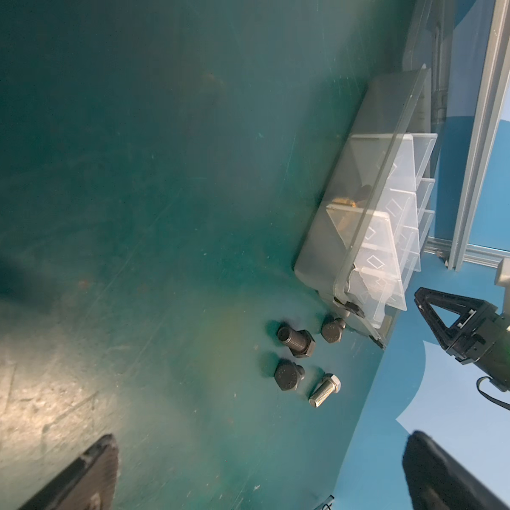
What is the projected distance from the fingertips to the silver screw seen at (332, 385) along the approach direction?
The along-axis distance from the fingertips to the silver screw seen at (332, 385) works out to 8.3 inches.
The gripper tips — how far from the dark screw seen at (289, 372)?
Right now, the dark screw seen at (289, 372) is 7.2 inches from the gripper tips.
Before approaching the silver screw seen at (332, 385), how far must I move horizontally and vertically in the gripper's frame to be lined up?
To line the gripper up with the silver screw seen at (332, 385) in its own frame, it should move 3.6 inches to the right and 8.6 inches down.
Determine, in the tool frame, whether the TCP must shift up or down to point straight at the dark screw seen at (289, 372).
To aim directly at the dark screw seen at (289, 372), the end effector must shift, in its own frame, down.
